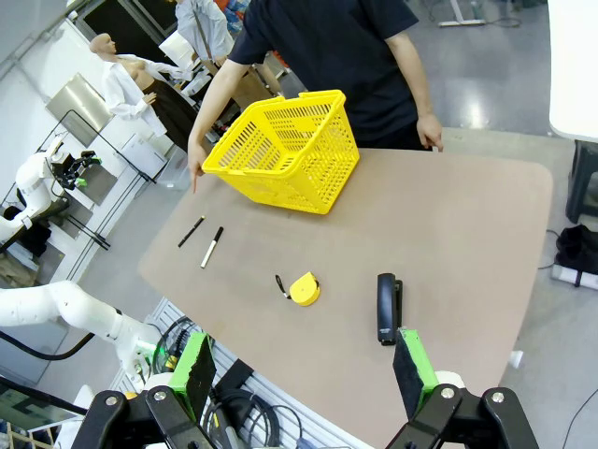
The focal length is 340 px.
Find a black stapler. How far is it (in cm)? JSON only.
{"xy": [388, 307], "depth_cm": 52.6}
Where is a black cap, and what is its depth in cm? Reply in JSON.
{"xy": [220, 233], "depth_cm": 97.7}
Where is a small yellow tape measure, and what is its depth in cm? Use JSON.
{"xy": [304, 289], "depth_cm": 67.1}
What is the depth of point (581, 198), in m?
1.104
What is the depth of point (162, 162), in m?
4.113
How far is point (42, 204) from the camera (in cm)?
90.2
